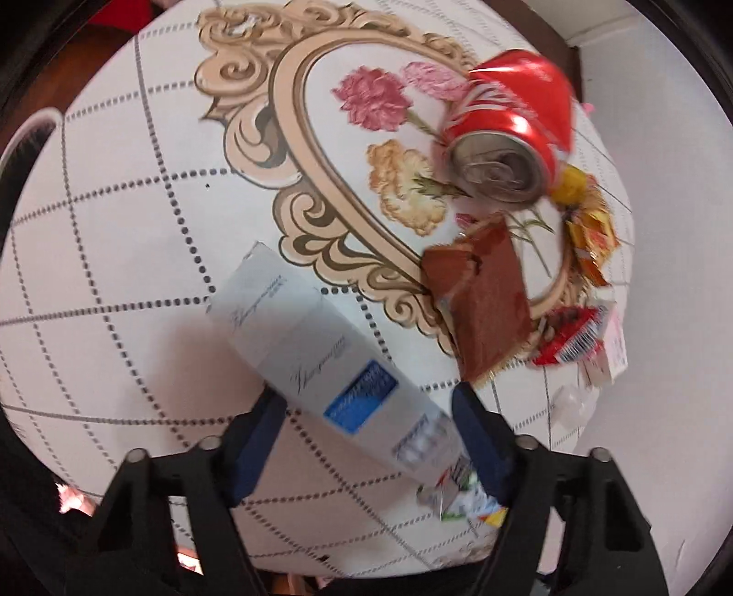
Question: Report the point-to-point distance between point (273,88) and point (169,128). [cm] Answer in a sentence.
Answer: Measured in 3D, the distance from point (273,88) to point (169,128) is 4.1 cm.

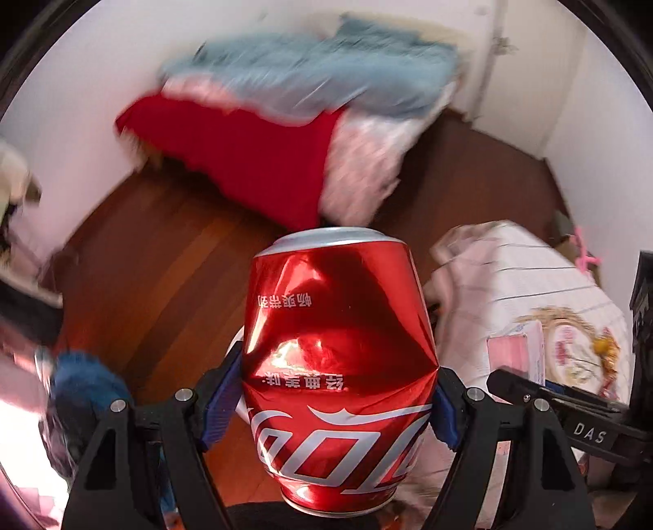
Question: Report the point-to-point distance between point (126,274) and point (506,280). [cm] Answer in a sentence.
Answer: Measured in 3D, the distance from point (126,274) to point (506,280) is 128.7 cm.

